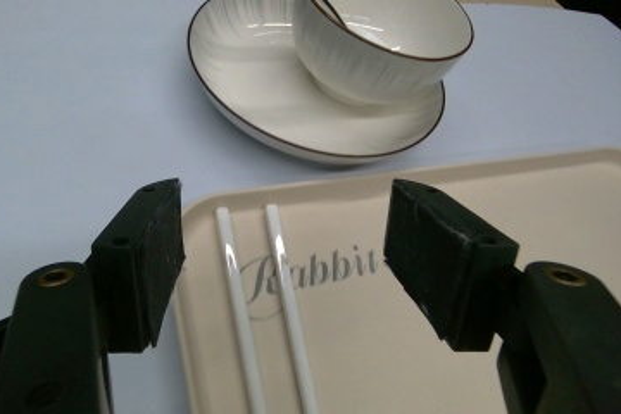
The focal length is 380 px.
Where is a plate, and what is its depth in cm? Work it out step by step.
Pixel: (264, 92)
Endpoints: (190, 24), (412, 146)
Apparent size = √((412 - 190)² + (146 - 24)²) = 253 px
Actual size ≈ 16.6 cm
Distance = focal length × actual size / apparent size = 380 × 16.6 / 253 = 24.9 cm
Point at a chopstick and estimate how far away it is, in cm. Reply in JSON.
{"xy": [292, 316], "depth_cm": 18.6}
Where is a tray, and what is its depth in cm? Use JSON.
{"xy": [385, 370], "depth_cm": 18.2}
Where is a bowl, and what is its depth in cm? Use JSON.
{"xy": [380, 47], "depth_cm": 20.2}
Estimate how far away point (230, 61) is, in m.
0.27
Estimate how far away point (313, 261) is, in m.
0.20
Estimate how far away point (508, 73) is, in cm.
35.2
